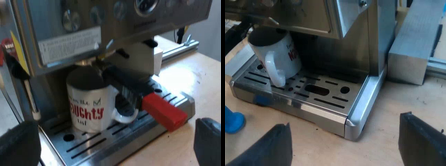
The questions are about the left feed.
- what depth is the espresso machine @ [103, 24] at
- About 22.7 centimeters
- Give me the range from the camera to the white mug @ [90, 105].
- About 32.0 centimeters
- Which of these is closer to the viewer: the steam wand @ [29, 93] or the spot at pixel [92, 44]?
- The spot at pixel [92, 44]
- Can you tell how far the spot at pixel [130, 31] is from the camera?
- About 25.6 centimeters
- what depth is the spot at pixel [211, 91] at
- About 54.8 centimeters
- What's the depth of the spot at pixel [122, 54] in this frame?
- About 33.4 centimeters
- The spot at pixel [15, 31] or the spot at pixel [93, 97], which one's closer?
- The spot at pixel [15, 31]
